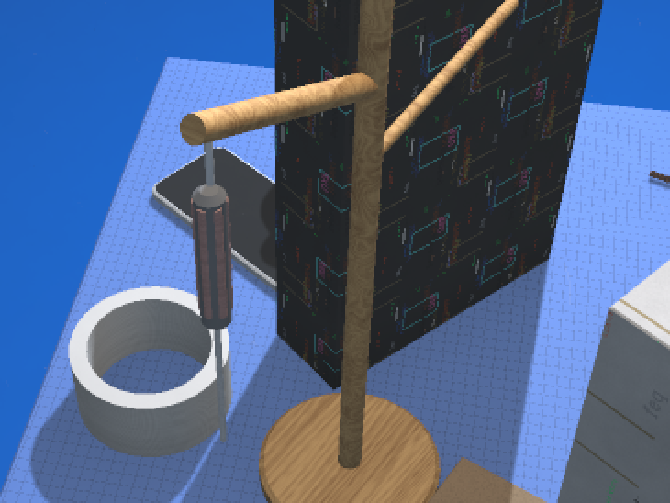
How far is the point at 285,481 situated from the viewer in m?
0.79

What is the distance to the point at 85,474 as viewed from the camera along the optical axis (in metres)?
0.81

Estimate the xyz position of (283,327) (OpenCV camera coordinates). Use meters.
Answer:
(-0.033, 0.049, 0.874)

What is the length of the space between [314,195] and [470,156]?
0.10 m

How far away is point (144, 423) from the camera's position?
79.1 centimetres

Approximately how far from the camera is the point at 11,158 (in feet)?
7.47

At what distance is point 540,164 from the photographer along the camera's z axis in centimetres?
85.7

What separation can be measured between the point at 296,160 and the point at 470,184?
0.12 metres

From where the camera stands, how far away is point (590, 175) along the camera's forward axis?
100.5 centimetres

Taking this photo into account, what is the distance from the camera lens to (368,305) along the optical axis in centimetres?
69.7

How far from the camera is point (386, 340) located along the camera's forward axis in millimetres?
862

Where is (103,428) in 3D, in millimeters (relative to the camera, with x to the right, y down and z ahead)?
(-140, 107, 808)
